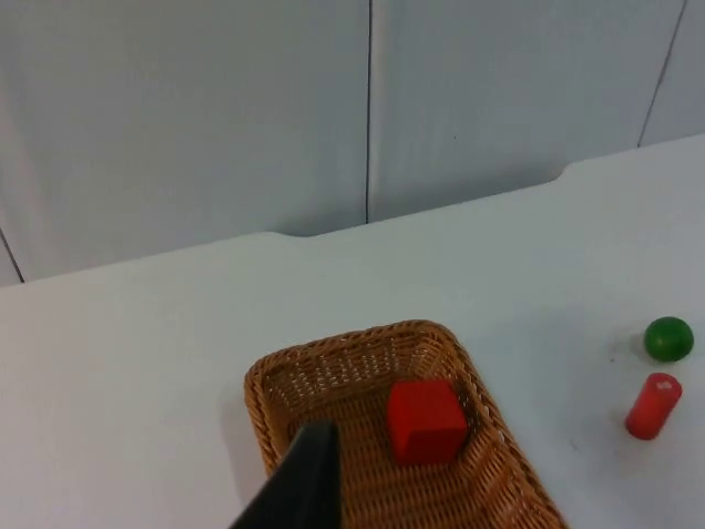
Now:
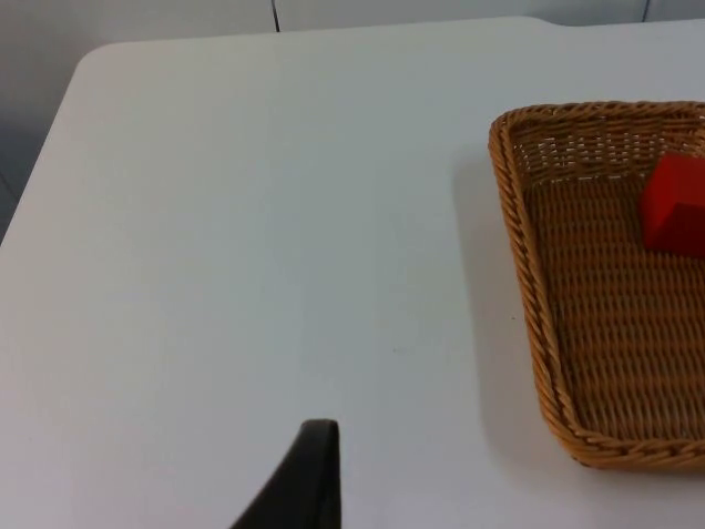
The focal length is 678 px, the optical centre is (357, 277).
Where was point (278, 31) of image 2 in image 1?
[23, 281]
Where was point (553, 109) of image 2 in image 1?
[298, 350]
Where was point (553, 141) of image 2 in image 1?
[304, 375]
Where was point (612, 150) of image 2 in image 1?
[355, 371]
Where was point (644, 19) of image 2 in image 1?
[367, 220]
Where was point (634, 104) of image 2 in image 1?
[364, 332]
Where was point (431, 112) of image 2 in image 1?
[192, 348]
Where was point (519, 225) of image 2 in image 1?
hidden
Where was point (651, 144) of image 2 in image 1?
[386, 360]
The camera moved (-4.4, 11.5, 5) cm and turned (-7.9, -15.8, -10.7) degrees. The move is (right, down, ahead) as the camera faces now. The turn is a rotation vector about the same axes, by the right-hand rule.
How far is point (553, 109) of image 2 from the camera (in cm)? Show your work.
In image 1: (298, 350)
Lens distortion: small
Corrected for the turn = (298, 350) rotated by (7.9, 15.8, 10.7) degrees = (482, 262)
Disparity in y = 262 − 109 = 153 px
Pixels from centre = 262 − 277 = -15 px
Depth = (focal length × move down − pixels from centre × move ahead) ÷ disparity = (678 × 11.5 − (-15) × 5) ÷ 153 = (7797 − (-75)) ÷ 153 = 7872 ÷ 153 = 51.5 cm
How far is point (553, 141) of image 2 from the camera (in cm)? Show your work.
In image 1: (304, 375)
Lens distortion: small
Corrected for the turn = (304, 375) rotated by (7.9, 15.8, 10.7) degrees = (483, 288)
Disparity in y = 288 − 141 = 147 px
Pixels from centre = 288 − 277 = 11 px
Depth = (focal length × move down − pixels from centre × move ahead) ÷ disparity = (678 × 11.5 − 11 × 5) ÷ 147 = (7797 − 55) ÷ 147 = 7742 ÷ 147 = 52.7 cm
